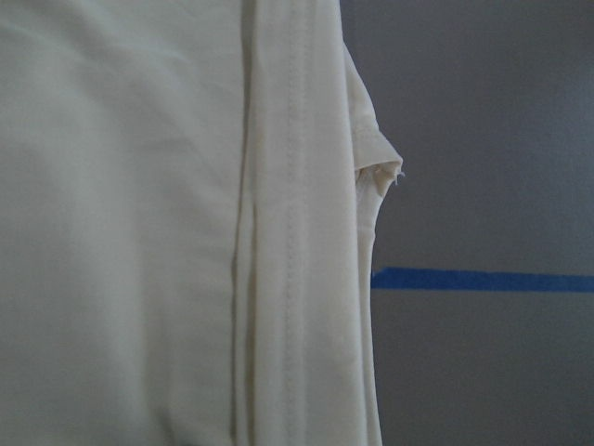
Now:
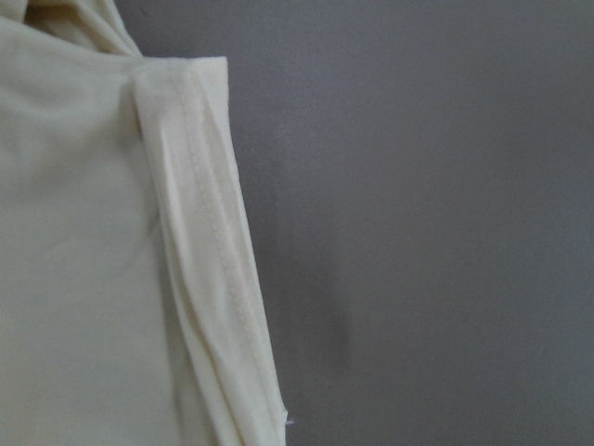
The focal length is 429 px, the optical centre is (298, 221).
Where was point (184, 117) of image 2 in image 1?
out of view
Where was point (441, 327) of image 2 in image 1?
[506, 131]
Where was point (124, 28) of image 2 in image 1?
out of view
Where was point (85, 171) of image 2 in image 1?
out of view
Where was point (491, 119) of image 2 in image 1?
out of view
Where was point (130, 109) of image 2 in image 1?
out of view
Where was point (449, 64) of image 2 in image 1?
out of view
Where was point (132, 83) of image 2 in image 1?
out of view
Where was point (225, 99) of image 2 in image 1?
out of view
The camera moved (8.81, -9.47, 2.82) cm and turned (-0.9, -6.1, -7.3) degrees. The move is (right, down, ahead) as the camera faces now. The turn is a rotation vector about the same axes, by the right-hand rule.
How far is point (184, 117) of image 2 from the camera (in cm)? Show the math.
Match in image 1: out of view, so can't triangulate
Depth ≈ 18.0 cm
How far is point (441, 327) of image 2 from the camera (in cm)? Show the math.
Match in image 1: (506, 131)
Lens distortion: small
Corrected for the turn = (506, 131) rotated by (0.9, 6.1, 7.3) degrees = (578, 150)
Parallax in y = 150 − 327 = -177 px
Pixels from centre = 150 − 221 = -71 px
Depth = (focal length × move down − pixels from centre × move ahead) ÷ parallax = (429 × (-9.47) − (-71) × 2.82) ÷ (-177) = (-4062.63 − (-200.22)) ÷ (-177) = -3862.41 ÷ (-177) = 21.8 cm
